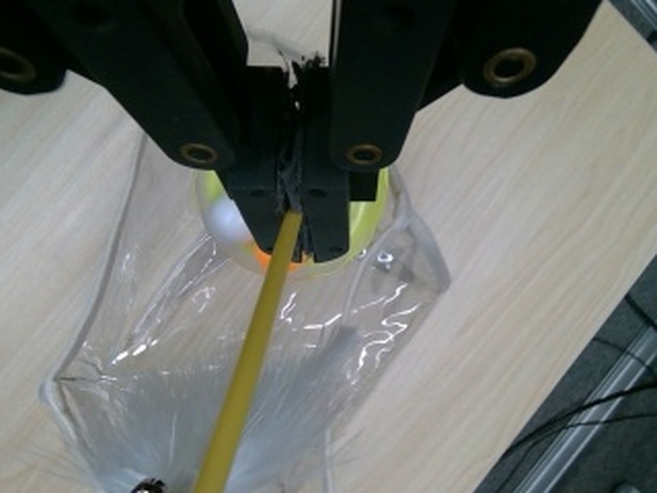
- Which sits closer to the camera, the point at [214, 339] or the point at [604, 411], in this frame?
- the point at [214, 339]
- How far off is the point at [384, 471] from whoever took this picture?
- approx. 0.417m
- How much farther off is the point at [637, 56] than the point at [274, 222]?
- approx. 0.314m
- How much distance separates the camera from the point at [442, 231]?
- approx. 0.410m
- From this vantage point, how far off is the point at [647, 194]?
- approx. 0.430m
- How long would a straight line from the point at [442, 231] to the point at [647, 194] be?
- approx. 0.219m
